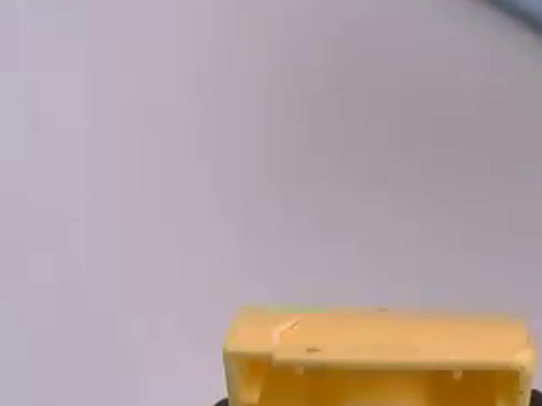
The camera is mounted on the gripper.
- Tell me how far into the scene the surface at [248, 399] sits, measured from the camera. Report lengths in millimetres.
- 79 millimetres
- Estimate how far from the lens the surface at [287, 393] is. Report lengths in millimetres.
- 78 millimetres
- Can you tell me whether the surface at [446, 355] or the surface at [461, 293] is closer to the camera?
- The surface at [446, 355]
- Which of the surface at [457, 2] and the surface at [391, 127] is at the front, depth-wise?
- The surface at [391, 127]
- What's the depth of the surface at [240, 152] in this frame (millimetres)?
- 367 millimetres
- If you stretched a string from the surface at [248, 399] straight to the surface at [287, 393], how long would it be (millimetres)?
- 4 millimetres
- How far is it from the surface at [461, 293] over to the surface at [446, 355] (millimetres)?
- 289 millimetres
